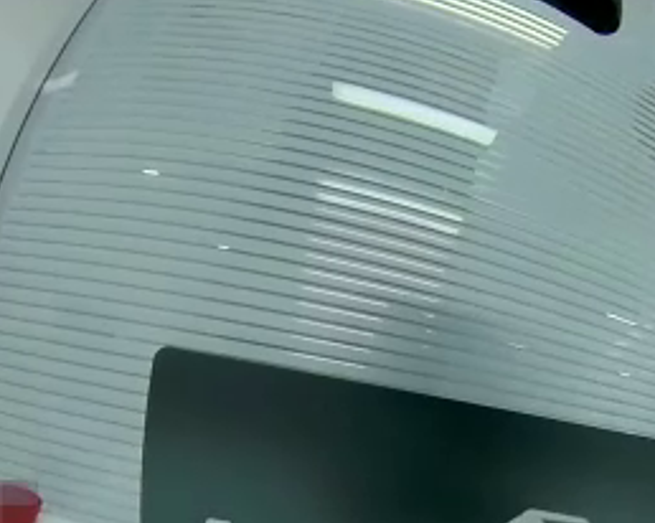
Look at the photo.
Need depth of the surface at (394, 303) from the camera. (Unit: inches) Around 20.6 inches
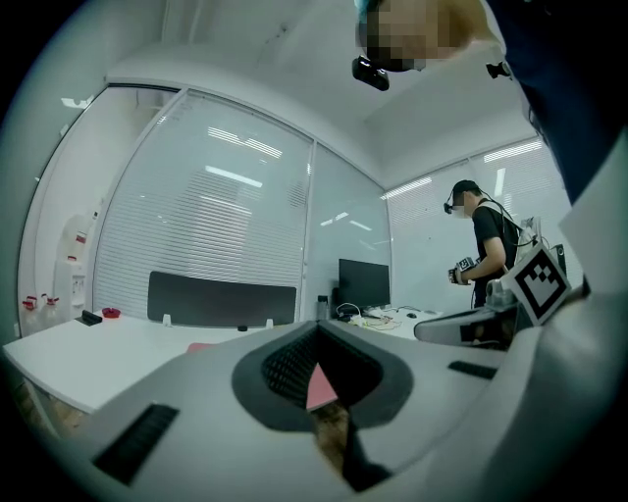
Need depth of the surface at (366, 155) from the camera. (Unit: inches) Around 76.9 inches
